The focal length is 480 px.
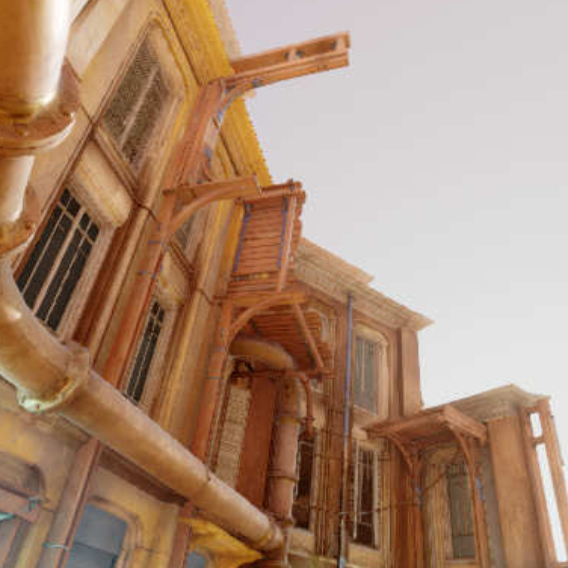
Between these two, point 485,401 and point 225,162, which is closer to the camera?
point 225,162

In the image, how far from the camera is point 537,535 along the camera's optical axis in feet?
35.7

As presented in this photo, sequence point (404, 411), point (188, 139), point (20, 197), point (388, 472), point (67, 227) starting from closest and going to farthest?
point (20, 197)
point (67, 227)
point (188, 139)
point (388, 472)
point (404, 411)

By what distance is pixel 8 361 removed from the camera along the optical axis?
373cm

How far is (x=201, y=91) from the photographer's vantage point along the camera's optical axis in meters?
10.4

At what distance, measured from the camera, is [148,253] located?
777cm

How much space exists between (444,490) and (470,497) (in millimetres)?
1679

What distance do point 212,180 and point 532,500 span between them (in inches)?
410

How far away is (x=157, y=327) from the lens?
8.88 metres

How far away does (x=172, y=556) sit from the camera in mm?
7152

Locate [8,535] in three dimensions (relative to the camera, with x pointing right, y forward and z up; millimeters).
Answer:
(-2830, 4688, -2582)

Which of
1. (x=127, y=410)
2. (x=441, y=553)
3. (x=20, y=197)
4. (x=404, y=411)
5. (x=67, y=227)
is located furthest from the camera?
(x=404, y=411)

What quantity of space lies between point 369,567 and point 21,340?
36.8 feet

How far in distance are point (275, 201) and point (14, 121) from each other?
10.2 metres

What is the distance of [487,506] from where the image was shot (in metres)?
12.1

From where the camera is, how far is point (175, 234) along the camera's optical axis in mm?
9868

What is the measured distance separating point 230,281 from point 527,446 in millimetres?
8484

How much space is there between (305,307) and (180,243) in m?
2.97

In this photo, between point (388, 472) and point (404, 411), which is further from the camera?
point (404, 411)

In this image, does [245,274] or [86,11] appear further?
[245,274]

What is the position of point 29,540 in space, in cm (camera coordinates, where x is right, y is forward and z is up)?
(-277, 498, -279)

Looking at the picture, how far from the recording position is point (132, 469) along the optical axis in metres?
6.60

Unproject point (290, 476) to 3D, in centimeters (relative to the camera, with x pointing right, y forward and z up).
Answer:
(14, 1060, -435)
